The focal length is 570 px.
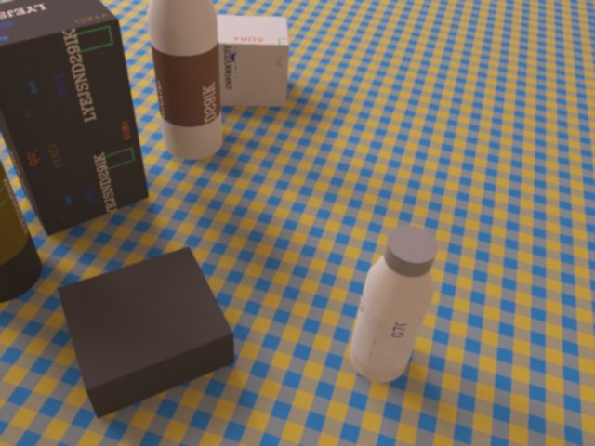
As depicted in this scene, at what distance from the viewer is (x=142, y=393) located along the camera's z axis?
38.0 cm

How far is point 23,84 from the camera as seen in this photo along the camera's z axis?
39.1cm

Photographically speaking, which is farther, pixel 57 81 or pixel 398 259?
pixel 57 81

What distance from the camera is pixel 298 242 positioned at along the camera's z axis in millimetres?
499

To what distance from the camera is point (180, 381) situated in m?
0.393

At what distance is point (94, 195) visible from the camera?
1.599ft

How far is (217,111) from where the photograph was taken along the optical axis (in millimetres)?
549

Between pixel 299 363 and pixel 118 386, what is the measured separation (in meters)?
0.128

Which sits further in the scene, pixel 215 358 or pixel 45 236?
pixel 45 236

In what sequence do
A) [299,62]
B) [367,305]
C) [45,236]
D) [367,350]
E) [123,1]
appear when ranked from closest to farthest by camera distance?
1. [367,305]
2. [367,350]
3. [45,236]
4. [299,62]
5. [123,1]

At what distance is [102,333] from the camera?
37.8 cm

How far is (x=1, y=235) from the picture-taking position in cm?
39.8

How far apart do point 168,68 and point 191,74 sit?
0.021m

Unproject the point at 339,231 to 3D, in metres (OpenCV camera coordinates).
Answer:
(0.038, 0.008, 0.511)

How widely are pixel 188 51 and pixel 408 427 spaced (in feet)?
1.142

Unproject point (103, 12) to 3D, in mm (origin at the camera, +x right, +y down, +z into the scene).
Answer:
(-140, -152, 408)

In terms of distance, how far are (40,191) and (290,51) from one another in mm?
396
